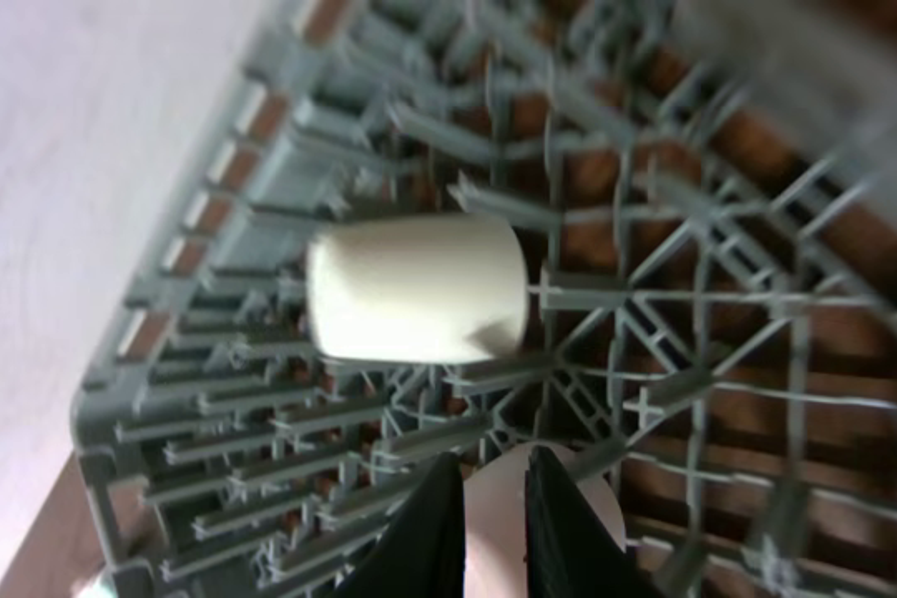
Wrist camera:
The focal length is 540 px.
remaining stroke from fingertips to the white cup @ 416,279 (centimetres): 13.0
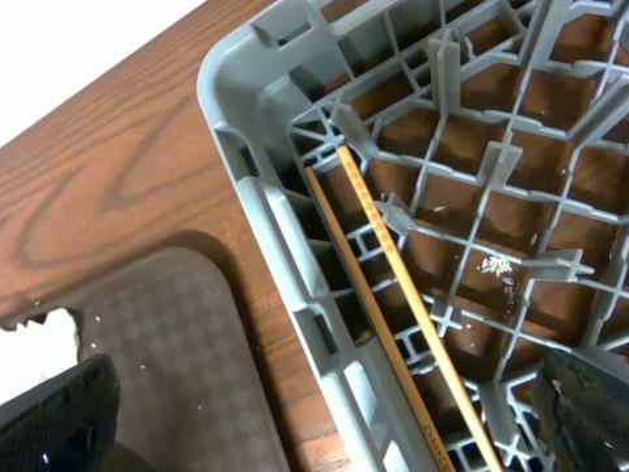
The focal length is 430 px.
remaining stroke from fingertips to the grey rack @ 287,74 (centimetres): 18.4
